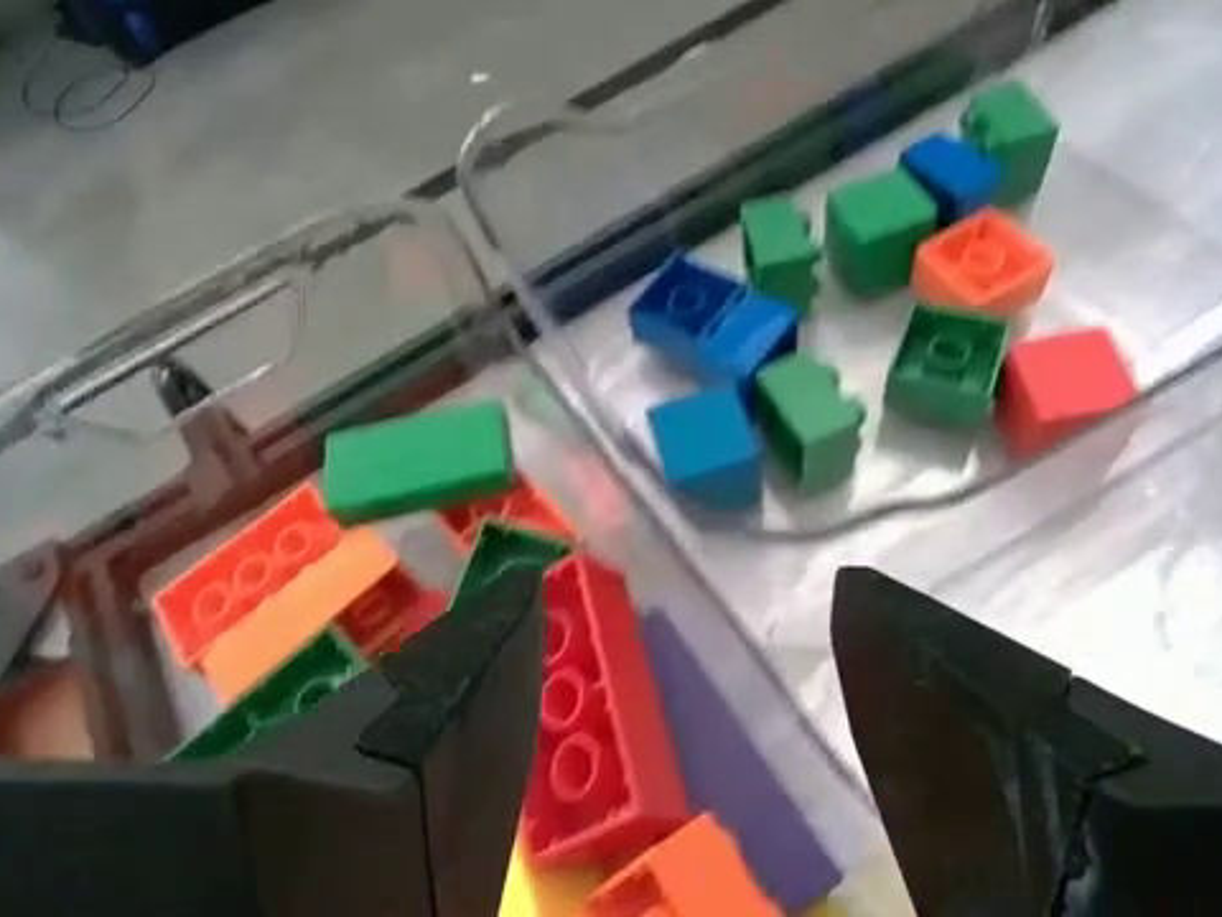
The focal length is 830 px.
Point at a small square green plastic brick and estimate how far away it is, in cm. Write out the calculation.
Location: (879, 207)
Endpoints: (864, 178), (900, 287)
Apparent size = √((900 - 864)² + (287 - 178)²) = 115 px
Real size ≈ 4.2 cm
Depth = focal length · real size / apparent size = 830 · 4.2 / 115 = 30.3 cm
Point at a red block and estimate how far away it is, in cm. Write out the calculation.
Location: (602, 806)
Endpoints: (546, 579), (616, 861)
Apparent size = √((616 - 546)² + (861 - 579)²) = 291 px
Real size ≈ 6.4 cm
Depth = focal length · real size / apparent size = 830 · 6.4 / 291 = 18.3 cm
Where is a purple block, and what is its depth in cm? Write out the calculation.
Location: (731, 785)
Endpoints: (689, 788), (752, 745)
Apparent size = √((752 - 689)² + (788 - 745)²) = 76 px
Real size ≈ 1.8 cm
Depth = focal length · real size / apparent size = 830 · 1.8 / 76 = 19.7 cm
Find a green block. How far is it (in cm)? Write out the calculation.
Location: (426, 459)
Endpoints: (322, 481), (509, 442)
Apparent size = √((509 - 322)² + (481 - 442)²) = 191 px
Real size ≈ 6.2 cm
Depth = focal length · real size / apparent size = 830 · 6.2 / 191 = 26.9 cm
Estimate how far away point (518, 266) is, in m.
0.339
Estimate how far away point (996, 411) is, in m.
0.274
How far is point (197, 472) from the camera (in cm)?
30.6
